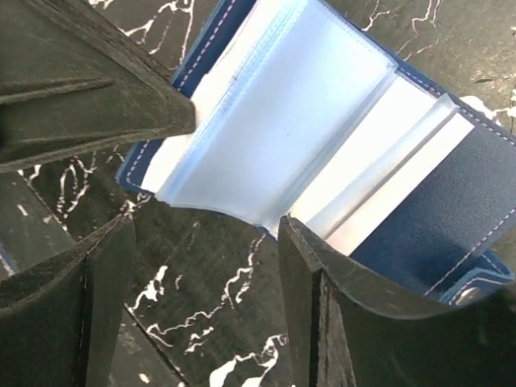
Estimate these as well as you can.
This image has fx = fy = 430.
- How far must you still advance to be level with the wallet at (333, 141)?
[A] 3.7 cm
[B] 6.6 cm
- [A]
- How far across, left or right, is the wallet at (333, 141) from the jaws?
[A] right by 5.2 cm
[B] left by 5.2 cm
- [A]
